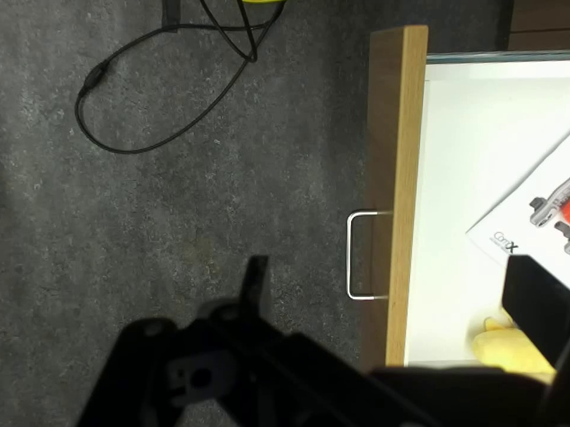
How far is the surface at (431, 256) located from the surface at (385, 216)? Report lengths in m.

The distance is about 0.141 metres.

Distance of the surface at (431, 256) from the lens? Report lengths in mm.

Maybe 509 millimetres.

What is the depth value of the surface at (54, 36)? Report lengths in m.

Maybe 1.122 metres.

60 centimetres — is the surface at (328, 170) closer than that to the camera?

No.

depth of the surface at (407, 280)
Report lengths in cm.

I'd say 39.2 centimetres.

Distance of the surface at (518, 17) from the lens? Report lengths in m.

0.948 metres or so.

